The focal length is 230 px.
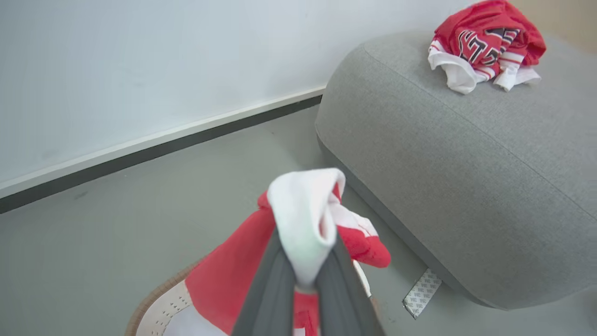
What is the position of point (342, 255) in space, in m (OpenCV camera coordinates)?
(0.014, 0.025, 0.073)

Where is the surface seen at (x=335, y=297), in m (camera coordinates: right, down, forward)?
(0.010, 0.033, 0.062)

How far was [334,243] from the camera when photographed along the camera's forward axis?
7.7cm

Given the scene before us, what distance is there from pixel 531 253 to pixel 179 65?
68.5 cm

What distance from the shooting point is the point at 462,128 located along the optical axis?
33.5cm

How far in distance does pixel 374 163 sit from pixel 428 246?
0.629 feet

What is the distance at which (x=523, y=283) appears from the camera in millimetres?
327

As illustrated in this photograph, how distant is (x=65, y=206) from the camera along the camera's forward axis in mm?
461

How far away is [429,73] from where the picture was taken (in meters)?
0.372

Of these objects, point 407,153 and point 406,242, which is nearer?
point 407,153

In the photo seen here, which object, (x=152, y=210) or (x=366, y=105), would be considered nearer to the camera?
(x=366, y=105)

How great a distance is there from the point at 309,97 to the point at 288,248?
76.1 cm

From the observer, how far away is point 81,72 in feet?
1.201

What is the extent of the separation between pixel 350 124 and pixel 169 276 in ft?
1.525

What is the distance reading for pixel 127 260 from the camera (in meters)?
0.427

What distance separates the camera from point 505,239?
1.057 ft

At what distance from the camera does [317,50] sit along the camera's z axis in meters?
0.664

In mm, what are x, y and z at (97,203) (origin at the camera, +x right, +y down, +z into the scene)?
(-439, 55, 478)

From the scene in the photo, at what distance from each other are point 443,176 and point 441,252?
0.155m

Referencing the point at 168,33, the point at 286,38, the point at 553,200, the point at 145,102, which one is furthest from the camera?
the point at 286,38

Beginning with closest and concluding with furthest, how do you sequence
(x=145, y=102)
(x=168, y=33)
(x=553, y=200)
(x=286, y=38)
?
(x=553, y=200)
(x=168, y=33)
(x=145, y=102)
(x=286, y=38)

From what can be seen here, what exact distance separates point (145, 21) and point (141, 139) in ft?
0.825
